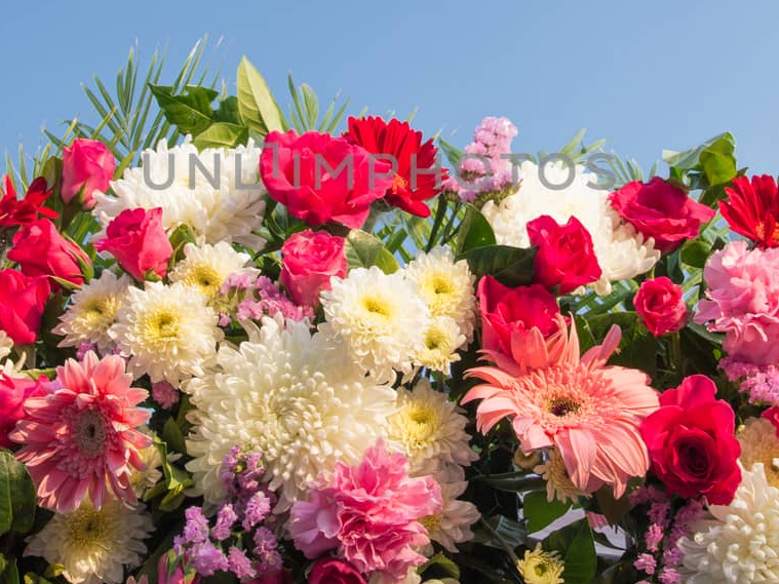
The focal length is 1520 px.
For point (243,431) versus the red rose at (322,178), the deeper object is the red rose at (322,178).
The white chrysanthemum at (778,571) is at a depth of 64.8 cm.
The estimated distance from the cream chrysanthemum at (285,410) to the ruffled pink flower at (84,434) is 9.2 cm.
